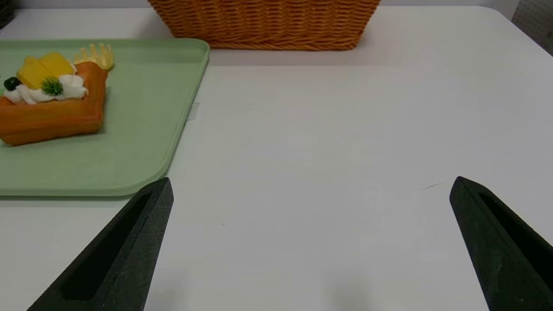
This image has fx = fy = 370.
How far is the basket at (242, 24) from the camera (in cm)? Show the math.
True size ≈ 22.9 cm
Edges: (166, 25), (366, 25)
Apparent size = 366 - 166 = 200 px
Distance from the camera = focal length * true size / apparent size = 370 * 22.9 / 200 = 42.4 cm
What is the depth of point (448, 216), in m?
0.24
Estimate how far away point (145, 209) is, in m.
0.10
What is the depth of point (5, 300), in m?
0.20
